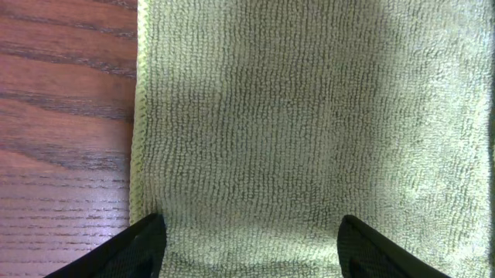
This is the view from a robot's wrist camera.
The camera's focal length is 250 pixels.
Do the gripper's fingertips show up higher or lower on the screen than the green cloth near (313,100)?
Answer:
Lower.
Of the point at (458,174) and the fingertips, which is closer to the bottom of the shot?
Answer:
The fingertips.
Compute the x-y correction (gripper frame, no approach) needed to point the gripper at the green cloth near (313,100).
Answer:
Right by 0.026 m / up by 0.042 m.
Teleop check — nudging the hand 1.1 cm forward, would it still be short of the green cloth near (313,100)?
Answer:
Yes.
